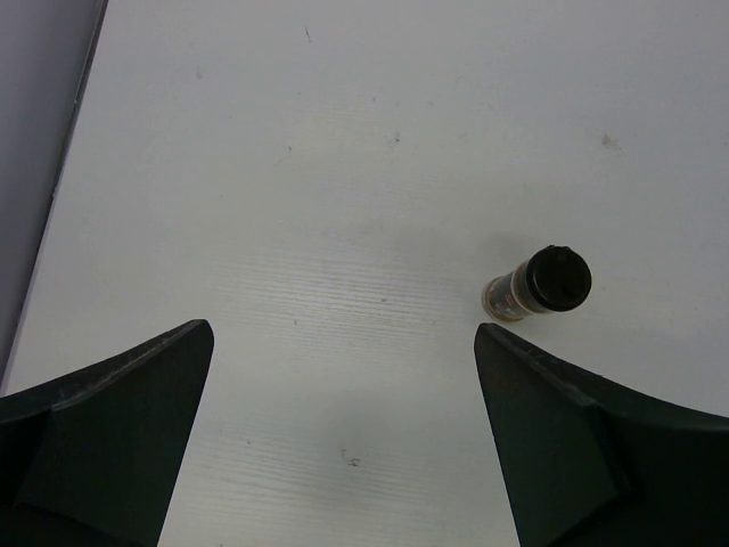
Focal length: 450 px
* **left/right shift for the jar near column 541, row 283 (mm):** right by 115
* **fingertip plane to the jar near column 541, row 283 (mm):** 88
